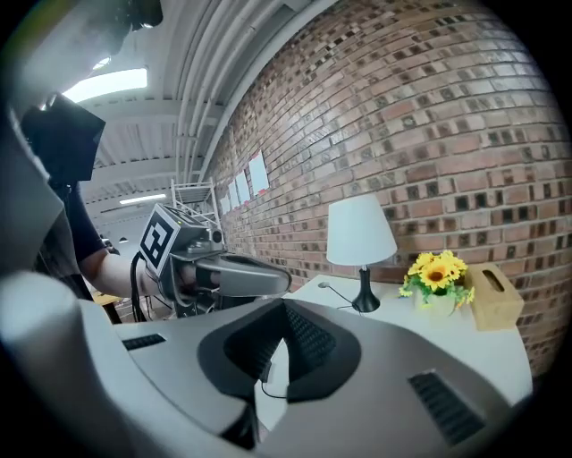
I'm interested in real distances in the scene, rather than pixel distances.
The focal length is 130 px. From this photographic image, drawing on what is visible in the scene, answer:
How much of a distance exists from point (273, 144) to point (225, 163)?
3.081ft

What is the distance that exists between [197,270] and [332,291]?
21.78 inches

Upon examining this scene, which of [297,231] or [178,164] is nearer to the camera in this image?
[297,231]

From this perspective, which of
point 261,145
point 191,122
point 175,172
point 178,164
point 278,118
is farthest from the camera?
point 175,172

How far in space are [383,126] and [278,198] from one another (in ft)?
2.218

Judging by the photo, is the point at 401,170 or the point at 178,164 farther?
the point at 178,164

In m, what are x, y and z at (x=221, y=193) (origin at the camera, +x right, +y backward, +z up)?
(-0.879, -1.743, 0.462)

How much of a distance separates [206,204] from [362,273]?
2.927 m

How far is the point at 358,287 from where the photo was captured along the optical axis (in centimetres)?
50.4

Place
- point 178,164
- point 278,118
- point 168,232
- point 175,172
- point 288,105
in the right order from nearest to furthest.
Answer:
1. point 168,232
2. point 288,105
3. point 278,118
4. point 178,164
5. point 175,172

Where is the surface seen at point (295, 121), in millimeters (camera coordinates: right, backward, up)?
(60, -641, 591)

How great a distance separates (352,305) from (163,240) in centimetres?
53.4

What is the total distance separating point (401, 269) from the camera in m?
0.412

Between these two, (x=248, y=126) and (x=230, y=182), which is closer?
(x=248, y=126)

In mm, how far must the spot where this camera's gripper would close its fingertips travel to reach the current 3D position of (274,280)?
32

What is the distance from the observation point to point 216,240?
0.183 meters

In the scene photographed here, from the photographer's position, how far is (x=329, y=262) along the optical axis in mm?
666

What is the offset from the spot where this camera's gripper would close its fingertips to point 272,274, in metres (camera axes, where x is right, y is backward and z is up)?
(-0.006, -0.032, 0.003)

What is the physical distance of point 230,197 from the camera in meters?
1.507

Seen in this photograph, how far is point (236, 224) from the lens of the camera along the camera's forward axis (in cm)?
148.4

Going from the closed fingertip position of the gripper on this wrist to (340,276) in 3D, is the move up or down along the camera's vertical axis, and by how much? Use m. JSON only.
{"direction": "down", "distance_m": 0.198}

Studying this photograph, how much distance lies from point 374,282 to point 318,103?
0.876 metres

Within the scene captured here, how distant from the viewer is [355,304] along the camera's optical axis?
39.4cm

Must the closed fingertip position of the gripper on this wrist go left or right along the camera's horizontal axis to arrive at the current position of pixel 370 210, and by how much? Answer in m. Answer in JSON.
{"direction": "right", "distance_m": 0.224}

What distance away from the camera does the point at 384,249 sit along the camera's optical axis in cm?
28.6

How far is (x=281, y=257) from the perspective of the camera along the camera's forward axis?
0.969 metres

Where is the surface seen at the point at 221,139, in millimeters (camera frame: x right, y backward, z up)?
(-833, -1500, 1143)
